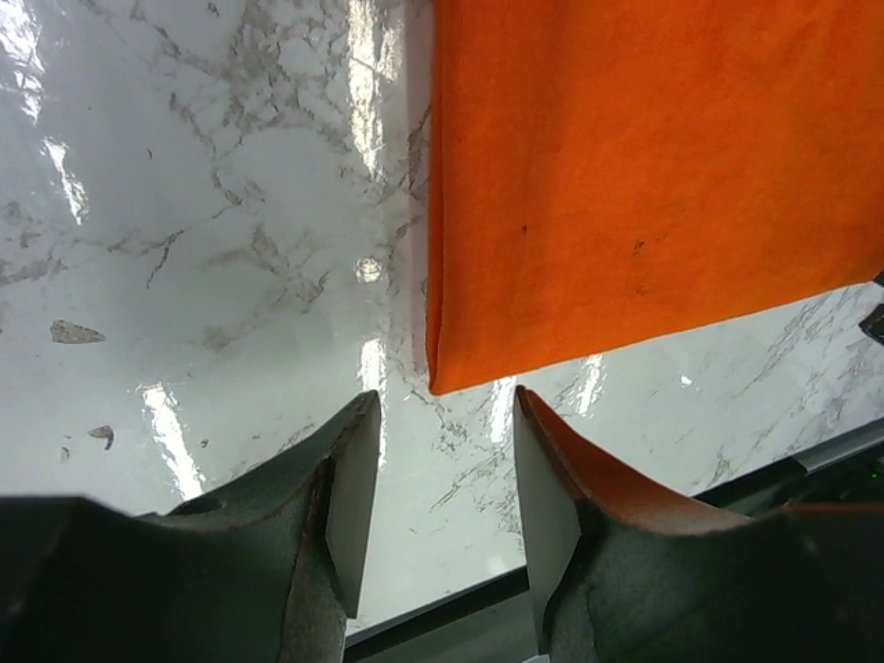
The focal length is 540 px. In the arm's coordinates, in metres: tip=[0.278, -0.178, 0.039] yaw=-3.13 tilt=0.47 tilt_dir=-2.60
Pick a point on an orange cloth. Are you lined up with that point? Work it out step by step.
Orange cloth: at (655, 166)
Spot straight below the gripper: (405, 338)
Error right in the image ≈ 0.074 m
Error up in the image ≈ 0.050 m
Image right, in the arm's axes = (cos(yaw), sin(yaw)) = (cos(-3.13), sin(-3.13)) = (-1.000, -0.012)
Image up, in the arm's axes = (-sin(yaw), cos(yaw)) = (0.012, -1.000)
Move = error right × image right + error up × image up = 0.074 × (-1.000, -0.012) + 0.050 × (0.012, -1.000) = (-0.073, -0.051) m
New position = tip + move = (0.278, -0.178) + (-0.073, -0.051) = (0.205, -0.229) m
Distance to move = √((-0.073)² + (-0.051)²) = 0.089 m
Lined up (within 0.02 m)? 0.089 ≥ 0.02, so no
